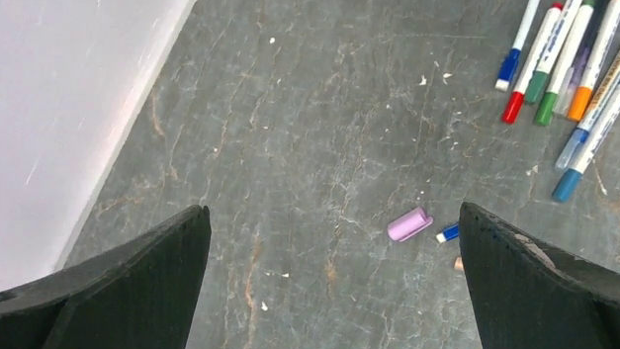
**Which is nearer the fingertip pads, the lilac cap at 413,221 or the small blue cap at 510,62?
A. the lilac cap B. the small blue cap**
A

